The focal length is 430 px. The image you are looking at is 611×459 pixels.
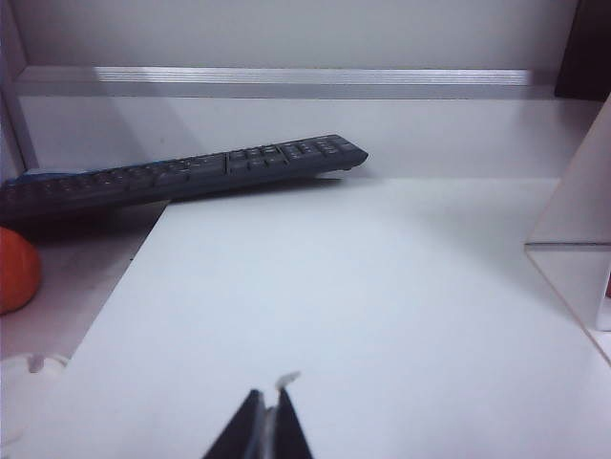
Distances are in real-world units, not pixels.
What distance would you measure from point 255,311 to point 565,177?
0.797 ft

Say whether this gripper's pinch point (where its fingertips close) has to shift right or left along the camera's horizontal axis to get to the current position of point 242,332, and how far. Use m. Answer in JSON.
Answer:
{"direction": "left", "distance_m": 0.036}

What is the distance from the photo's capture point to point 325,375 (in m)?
0.24

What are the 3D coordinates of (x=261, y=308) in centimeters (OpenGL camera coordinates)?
(-3.6, -5.3, -29.4)

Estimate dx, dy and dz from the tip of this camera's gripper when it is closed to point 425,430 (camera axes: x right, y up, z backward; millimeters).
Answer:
(64, -60, -118)

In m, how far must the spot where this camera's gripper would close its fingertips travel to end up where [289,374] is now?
0.15

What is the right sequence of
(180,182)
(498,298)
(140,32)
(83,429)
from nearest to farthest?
(83,429) < (498,298) < (180,182) < (140,32)

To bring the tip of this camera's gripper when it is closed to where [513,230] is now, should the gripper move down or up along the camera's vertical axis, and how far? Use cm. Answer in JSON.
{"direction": "up", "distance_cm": 3.8}

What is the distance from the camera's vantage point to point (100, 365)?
0.24m

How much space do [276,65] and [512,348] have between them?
44.0cm

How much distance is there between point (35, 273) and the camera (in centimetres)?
35.8

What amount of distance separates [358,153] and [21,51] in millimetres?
430

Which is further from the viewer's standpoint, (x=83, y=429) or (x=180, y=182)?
(x=180, y=182)

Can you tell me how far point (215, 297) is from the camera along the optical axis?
0.30 metres

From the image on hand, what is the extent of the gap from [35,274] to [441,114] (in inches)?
18.90

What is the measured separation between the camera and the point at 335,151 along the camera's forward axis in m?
0.47

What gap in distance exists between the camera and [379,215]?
0.43 m

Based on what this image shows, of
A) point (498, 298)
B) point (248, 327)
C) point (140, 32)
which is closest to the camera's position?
point (248, 327)

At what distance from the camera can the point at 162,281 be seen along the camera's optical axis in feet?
1.05

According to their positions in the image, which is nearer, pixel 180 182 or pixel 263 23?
pixel 180 182

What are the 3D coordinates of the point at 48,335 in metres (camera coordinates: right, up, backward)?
(-0.194, -0.076, -0.318)

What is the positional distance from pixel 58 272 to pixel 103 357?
179 millimetres

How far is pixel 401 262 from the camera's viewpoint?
35.0 cm

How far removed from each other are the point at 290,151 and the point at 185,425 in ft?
1.14

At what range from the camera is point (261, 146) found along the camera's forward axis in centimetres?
54.8

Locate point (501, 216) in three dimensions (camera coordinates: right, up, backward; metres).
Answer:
(0.185, 0.014, -0.428)

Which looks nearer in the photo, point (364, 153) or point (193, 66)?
point (364, 153)
